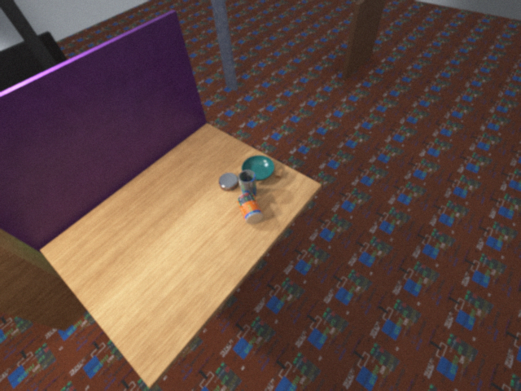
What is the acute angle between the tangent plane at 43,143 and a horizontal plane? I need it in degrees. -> 90
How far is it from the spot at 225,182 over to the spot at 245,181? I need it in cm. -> 9
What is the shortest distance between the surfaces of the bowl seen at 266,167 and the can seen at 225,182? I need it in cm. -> 3
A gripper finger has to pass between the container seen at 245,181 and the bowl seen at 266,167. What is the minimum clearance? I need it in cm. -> 2
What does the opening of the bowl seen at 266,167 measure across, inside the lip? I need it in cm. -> 14
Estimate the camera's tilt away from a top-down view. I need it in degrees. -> 36
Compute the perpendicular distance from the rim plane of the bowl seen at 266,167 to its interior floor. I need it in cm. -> 3
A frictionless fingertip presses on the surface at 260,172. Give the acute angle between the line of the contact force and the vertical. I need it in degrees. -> 0
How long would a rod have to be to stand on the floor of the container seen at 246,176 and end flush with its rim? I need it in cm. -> 11
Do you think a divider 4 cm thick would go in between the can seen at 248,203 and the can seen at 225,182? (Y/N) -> Y
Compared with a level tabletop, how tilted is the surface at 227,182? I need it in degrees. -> 2
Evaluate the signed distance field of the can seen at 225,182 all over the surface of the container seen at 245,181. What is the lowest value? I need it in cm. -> 3
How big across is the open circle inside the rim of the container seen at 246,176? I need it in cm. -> 6
